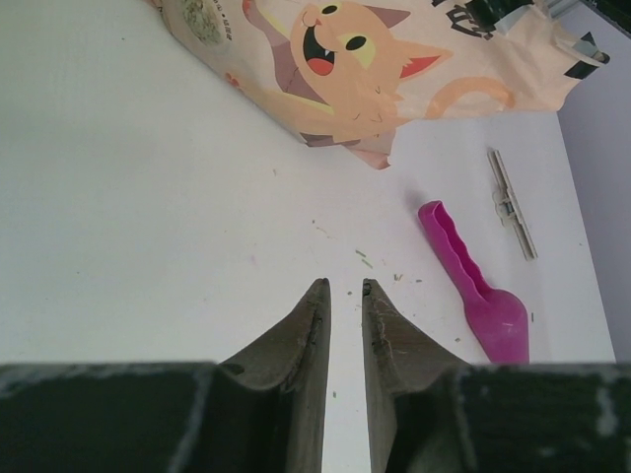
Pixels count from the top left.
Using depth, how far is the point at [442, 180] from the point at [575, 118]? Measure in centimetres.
I'd say 41.8 centimetres.
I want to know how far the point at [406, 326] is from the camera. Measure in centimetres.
It's 9.9 centimetres away.
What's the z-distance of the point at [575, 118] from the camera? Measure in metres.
Estimated at 0.695 metres.
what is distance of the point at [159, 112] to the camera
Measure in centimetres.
About 29.6 centimetres.
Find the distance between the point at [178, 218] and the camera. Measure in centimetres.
Somewhere near 28.6 centimetres.
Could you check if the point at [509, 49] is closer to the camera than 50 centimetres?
Yes.
